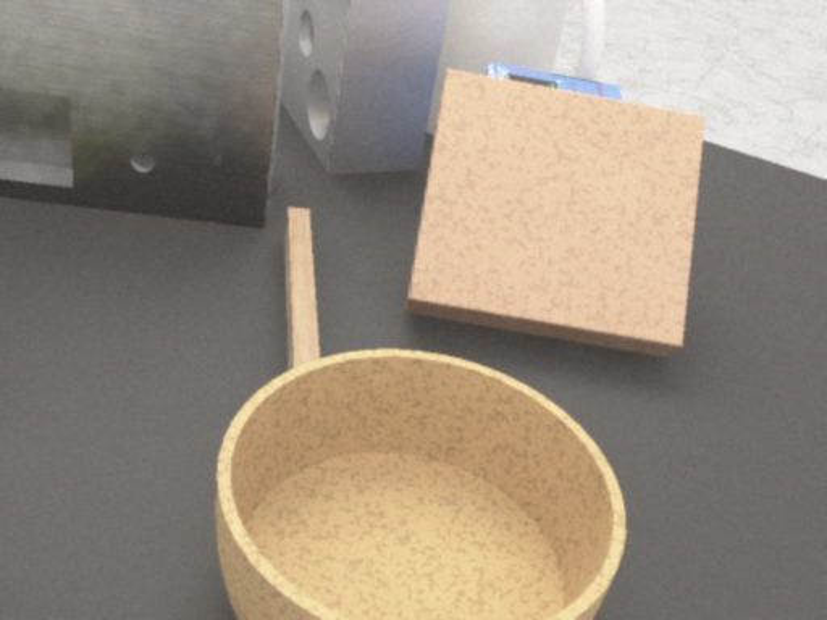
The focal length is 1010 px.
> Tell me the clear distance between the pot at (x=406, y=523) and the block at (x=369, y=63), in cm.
18.4 centimeters
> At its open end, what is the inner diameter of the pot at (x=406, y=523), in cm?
9.6 centimeters
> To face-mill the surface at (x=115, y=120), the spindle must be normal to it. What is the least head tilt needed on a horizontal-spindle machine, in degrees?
0°
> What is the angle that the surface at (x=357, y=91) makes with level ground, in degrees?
90°
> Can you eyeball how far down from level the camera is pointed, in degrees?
35°
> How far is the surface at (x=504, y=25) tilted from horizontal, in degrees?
90°
